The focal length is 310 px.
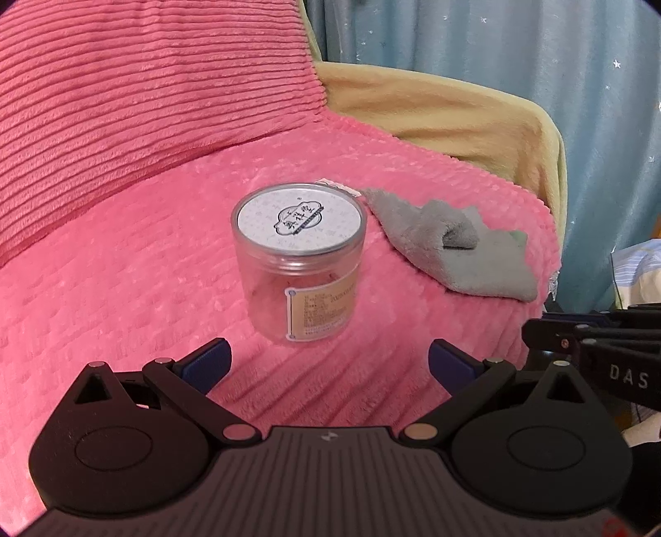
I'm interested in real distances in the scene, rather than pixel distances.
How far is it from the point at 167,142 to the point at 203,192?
0.436 ft

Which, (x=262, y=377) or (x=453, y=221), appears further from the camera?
(x=453, y=221)

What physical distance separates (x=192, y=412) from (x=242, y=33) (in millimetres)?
634

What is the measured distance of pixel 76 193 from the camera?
1.019 ft

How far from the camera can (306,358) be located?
0.660ft

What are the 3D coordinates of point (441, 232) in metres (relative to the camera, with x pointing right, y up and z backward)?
(0.089, 0.028, -0.239)

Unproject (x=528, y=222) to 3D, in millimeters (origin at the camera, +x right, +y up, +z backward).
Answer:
(284, 66, -380)

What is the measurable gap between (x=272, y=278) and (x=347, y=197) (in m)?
0.08

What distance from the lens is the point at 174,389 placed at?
74mm

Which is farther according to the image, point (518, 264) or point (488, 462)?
point (518, 264)

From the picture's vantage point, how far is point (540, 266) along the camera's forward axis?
0.32 meters

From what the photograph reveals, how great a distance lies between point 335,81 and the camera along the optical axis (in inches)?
24.46

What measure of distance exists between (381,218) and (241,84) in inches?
16.17

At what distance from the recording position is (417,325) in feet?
0.75

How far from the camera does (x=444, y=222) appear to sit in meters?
0.25

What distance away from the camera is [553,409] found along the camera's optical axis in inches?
2.18

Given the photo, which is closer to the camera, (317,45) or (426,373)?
(426,373)

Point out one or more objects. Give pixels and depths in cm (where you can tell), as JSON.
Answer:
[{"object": "pink blanket", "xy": [124, 289], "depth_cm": 23.2}, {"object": "clear plastic jar", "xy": [300, 264]}, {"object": "folded grey cloth", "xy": [450, 244], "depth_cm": 26.5}]
